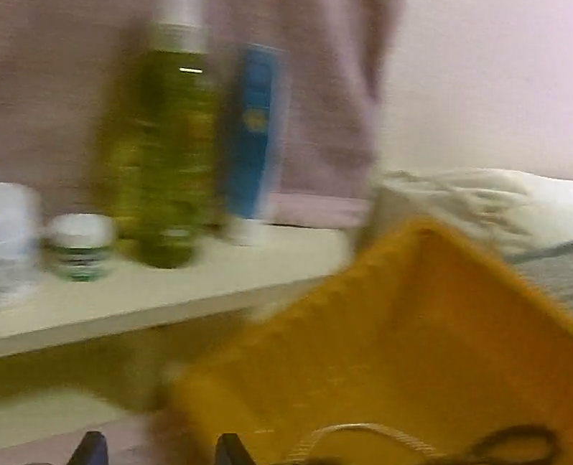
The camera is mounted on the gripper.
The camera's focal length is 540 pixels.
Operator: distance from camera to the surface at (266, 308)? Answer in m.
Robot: About 0.333 m.
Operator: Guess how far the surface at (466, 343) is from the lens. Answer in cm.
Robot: About 35.1 cm.
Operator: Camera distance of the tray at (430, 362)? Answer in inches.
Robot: About 13.8 in.
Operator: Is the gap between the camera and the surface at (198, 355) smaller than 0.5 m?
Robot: Yes.
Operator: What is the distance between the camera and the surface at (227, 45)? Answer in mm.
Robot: About 330 mm.
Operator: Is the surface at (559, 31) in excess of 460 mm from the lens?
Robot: Yes.
